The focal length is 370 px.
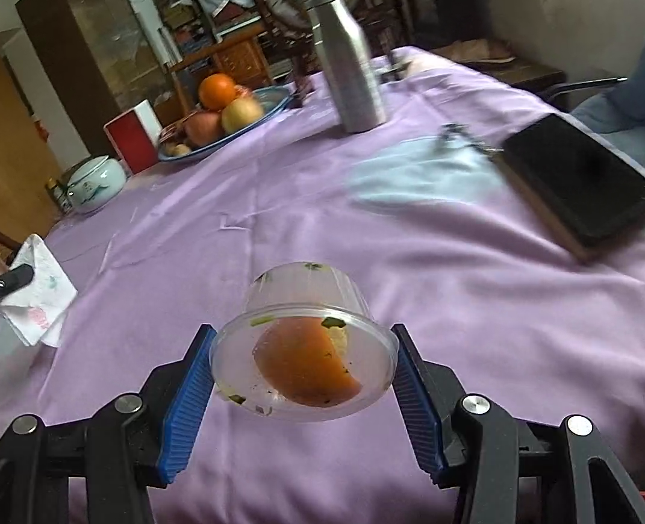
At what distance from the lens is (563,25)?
93.5cm

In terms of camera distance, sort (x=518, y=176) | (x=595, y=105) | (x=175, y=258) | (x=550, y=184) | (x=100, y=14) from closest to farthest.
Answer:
(x=550, y=184), (x=518, y=176), (x=175, y=258), (x=595, y=105), (x=100, y=14)

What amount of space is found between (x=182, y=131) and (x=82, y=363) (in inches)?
21.50

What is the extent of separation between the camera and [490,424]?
0.066m

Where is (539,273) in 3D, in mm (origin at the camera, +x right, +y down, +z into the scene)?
(139, 9, 209)

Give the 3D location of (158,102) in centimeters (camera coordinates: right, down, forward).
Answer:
(-143.8, -138.6, 280.3)

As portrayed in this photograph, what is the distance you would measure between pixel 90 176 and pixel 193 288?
49.7 cm

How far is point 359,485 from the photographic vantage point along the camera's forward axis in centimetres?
14.9

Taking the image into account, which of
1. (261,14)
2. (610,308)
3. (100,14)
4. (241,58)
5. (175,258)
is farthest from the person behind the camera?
(100,14)

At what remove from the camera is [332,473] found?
6.11 inches

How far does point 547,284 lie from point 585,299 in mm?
28

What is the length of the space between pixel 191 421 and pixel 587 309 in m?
0.202

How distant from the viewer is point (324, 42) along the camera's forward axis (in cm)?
41.8

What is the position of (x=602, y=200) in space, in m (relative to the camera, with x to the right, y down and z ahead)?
(0.203, -0.040, 0.208)

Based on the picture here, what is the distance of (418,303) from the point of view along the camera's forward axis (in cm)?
23.1

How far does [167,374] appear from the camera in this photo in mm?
90

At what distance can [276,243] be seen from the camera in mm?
339

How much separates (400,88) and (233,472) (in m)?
0.592

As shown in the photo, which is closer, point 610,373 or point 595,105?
point 610,373

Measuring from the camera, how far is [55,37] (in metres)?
1.701

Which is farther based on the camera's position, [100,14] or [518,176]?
[100,14]

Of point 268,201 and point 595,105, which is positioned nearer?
point 268,201

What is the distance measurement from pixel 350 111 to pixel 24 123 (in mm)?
2729
